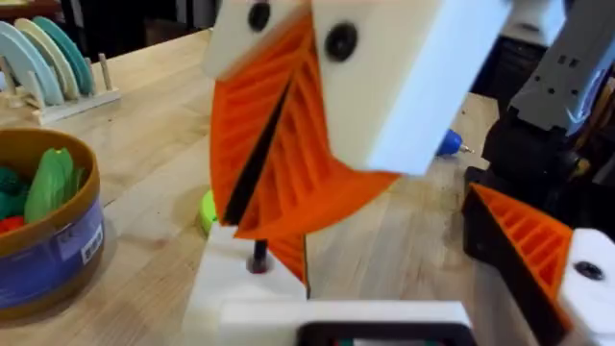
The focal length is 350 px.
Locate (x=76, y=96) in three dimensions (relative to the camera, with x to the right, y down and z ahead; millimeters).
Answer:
(-333, -117, 511)

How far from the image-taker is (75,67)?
494mm

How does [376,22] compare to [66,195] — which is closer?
[376,22]

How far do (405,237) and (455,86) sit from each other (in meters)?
0.342

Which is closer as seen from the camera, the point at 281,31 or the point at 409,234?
the point at 281,31

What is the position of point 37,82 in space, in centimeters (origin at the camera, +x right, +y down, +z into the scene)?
(-35.5, -12.5, 46.5)

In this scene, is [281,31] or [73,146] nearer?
[281,31]

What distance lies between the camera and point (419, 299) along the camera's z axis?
348 mm

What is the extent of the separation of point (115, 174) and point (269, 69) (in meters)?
0.362

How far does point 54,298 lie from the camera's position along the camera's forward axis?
26.9 cm

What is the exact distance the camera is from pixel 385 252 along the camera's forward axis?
39.1cm

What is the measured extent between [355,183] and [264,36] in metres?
0.067

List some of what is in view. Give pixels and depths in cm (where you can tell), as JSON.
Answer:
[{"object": "disc", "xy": [208, 211]}, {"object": "white label", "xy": [86, 246], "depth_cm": 27.3}, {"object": "orange ribbed wedge", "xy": [524, 239]}, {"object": "thin dark screw", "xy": [257, 261]}, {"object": "bucket", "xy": [58, 244], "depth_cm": 24.5}]

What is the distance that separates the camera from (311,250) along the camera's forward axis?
375 mm

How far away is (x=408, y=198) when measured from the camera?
0.480 m

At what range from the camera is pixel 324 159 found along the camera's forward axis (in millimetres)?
115

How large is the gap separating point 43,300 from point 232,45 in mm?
250

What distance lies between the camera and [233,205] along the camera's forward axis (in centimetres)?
14.4
